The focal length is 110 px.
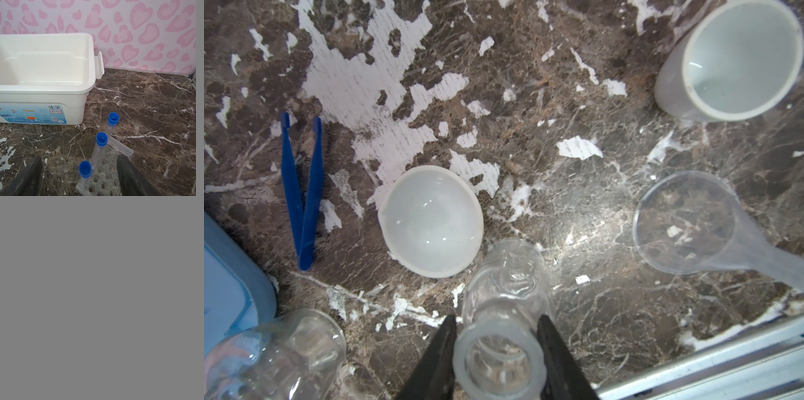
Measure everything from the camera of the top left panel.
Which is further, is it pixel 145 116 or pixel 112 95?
pixel 112 95

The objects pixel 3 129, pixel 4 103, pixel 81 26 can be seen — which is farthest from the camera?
pixel 81 26

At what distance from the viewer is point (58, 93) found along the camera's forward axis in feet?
0.617

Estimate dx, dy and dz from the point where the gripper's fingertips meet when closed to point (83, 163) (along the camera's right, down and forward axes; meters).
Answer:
(0.000, 0.023, 0.038)

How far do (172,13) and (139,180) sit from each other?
52.1 cm

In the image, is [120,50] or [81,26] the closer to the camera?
[81,26]

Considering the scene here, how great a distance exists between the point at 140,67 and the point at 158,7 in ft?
0.720

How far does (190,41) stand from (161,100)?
246 millimetres

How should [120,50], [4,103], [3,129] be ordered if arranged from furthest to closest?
[120,50], [3,129], [4,103]

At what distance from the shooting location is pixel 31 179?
67mm

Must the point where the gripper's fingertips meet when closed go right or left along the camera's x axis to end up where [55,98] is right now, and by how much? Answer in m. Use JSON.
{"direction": "left", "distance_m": 0.069}

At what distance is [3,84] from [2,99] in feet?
0.600

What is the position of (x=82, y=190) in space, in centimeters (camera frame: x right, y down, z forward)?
(-3.3, 18.5, 23.2)

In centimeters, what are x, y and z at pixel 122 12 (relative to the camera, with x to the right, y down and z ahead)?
(8.2, -28.9, 41.9)

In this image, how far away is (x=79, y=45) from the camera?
1.151ft

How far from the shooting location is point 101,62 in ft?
0.923

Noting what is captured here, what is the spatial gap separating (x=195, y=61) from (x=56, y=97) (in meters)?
0.599

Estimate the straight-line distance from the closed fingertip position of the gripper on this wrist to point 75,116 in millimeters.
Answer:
194

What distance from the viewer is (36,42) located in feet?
1.072

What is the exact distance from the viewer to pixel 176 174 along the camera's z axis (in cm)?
29.3

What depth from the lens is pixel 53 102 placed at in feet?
0.744

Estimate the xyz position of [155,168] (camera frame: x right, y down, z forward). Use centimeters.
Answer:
(13.5, 16.0, 29.4)

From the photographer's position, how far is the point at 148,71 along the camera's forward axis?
0.553m

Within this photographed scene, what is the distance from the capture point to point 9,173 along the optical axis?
9.11 inches

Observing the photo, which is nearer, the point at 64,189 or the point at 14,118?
the point at 64,189

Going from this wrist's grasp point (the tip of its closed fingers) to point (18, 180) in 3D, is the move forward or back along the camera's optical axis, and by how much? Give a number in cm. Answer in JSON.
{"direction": "back", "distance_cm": 3.6}

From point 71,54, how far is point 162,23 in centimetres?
34.7
